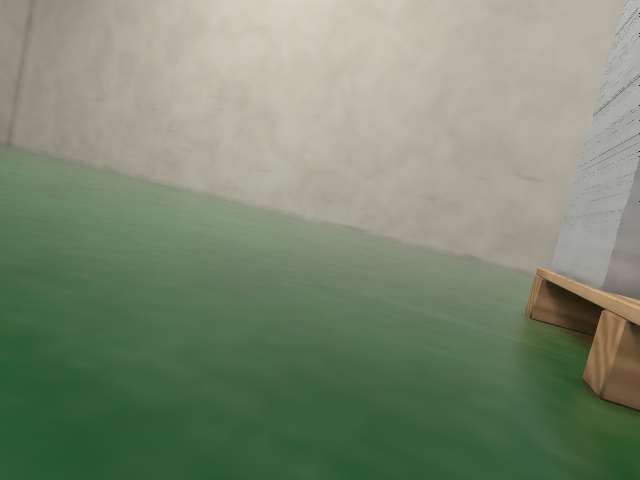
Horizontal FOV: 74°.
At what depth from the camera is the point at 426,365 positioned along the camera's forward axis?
569 millimetres

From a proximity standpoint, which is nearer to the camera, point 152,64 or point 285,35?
point 285,35

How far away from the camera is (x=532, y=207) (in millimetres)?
3276

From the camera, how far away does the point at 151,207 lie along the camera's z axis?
70.54 inches

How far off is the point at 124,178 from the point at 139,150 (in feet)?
2.570

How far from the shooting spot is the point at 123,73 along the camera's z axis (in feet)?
14.573

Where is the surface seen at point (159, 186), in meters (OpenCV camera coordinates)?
(-1.414, -0.471, 3.751)

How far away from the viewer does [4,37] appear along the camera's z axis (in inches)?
182.16

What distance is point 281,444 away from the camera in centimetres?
31.3

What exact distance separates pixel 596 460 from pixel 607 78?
1035 mm

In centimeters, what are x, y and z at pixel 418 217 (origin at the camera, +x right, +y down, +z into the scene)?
(81.9, -18.7, 353.9)

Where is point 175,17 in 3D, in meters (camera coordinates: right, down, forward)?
(-1.438, -2.215, 4.240)

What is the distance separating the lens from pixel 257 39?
3.969 meters

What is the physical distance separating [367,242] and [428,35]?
1943 mm

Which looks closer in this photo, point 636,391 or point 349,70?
point 636,391

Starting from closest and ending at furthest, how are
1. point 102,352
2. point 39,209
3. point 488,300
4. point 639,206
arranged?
point 102,352
point 639,206
point 39,209
point 488,300

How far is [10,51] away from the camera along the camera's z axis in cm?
471.7

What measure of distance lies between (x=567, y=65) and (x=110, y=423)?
3803 mm

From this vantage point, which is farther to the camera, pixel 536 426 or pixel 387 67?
pixel 387 67

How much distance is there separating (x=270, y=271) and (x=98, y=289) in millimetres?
450

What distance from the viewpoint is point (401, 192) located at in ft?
11.744

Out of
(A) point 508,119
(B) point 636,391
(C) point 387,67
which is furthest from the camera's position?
(C) point 387,67

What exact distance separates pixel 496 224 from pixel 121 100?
387.4 centimetres
